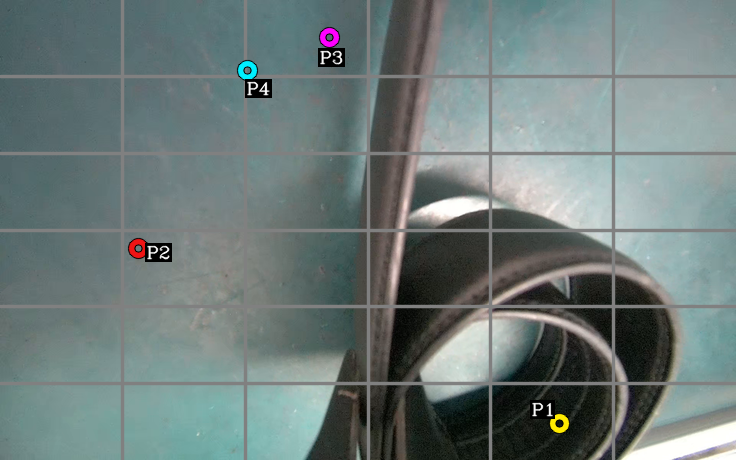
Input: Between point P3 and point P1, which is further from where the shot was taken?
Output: Point P1.
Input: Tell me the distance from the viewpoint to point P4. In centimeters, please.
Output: 8.3 centimetres.
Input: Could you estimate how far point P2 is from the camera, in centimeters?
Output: 9.4 centimetres.
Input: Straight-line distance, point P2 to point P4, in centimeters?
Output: 7.2 centimetres.
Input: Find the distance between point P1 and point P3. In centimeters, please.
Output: 16.7 centimetres.
